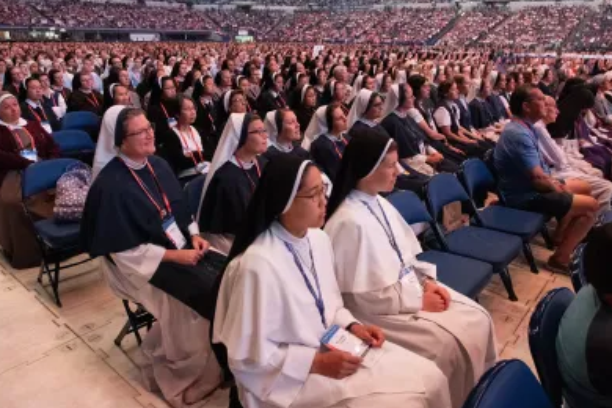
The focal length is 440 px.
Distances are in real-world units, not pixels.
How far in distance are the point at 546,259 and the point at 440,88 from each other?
12.0 ft

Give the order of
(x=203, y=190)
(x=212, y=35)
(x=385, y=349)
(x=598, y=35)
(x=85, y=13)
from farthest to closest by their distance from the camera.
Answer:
1. (x=212, y=35)
2. (x=85, y=13)
3. (x=598, y=35)
4. (x=203, y=190)
5. (x=385, y=349)

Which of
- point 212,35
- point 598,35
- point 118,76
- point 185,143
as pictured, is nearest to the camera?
point 185,143

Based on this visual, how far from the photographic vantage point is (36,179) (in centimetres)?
397

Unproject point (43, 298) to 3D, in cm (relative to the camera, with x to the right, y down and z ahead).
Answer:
(-227, 81, 383)

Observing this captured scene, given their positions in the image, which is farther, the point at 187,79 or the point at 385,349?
the point at 187,79

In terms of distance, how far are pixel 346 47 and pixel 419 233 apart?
1383 inches

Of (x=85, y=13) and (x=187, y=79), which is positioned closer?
(x=187, y=79)

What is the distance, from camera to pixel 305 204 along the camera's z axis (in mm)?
1875

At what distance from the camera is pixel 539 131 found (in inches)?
178

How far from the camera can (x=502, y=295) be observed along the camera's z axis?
391cm

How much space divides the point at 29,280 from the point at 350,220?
336 cm

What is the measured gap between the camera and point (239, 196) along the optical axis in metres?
3.24

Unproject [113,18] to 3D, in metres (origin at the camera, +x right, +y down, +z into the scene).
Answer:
(-18.79, -18.22, 42.19)

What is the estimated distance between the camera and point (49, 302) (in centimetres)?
379

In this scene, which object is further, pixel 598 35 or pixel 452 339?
pixel 598 35

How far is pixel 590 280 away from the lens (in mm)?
1580

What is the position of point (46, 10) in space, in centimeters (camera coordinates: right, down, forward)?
(-2304, -1724, 3834)

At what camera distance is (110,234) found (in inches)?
112

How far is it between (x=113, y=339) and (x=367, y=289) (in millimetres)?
2100

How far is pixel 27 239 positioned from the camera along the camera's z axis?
4274mm

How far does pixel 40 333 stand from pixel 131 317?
882 millimetres

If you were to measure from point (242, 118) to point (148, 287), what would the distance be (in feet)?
4.68
